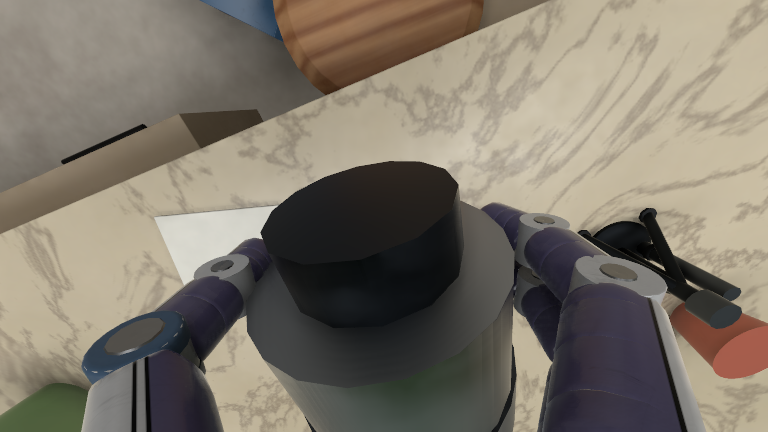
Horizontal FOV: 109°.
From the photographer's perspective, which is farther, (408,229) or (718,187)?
(718,187)

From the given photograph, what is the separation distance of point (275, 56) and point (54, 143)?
104.9cm

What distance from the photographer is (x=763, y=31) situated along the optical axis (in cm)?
34.9

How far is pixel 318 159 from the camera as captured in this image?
0.389 meters

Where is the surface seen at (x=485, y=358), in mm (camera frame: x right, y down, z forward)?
(28, 40, 77)

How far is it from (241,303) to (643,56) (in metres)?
0.520

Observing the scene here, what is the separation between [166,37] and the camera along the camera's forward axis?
1.060 metres

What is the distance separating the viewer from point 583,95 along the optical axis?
1.214 ft

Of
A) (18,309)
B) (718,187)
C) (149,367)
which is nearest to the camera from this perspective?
(149,367)

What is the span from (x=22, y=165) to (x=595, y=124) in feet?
6.821

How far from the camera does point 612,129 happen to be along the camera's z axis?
0.389m

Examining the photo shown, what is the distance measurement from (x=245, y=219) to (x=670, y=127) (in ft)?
2.066

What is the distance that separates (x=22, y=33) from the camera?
1039mm

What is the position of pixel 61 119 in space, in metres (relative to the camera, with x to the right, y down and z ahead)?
(-1.356, -0.406, 1.156)

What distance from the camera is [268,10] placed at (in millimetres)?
879

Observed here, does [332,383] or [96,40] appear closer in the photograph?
[332,383]

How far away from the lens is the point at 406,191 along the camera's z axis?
3.63 inches

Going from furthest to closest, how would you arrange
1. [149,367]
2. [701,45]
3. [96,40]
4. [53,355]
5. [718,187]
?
[96,40] > [53,355] > [718,187] > [701,45] > [149,367]

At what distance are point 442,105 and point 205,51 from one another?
117.1 cm

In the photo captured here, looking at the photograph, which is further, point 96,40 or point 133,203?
point 96,40

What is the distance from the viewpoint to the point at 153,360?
6.2 cm

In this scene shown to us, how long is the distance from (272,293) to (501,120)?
0.379m

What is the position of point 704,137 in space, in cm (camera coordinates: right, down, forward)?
(46.4, -11.4, 39.8)
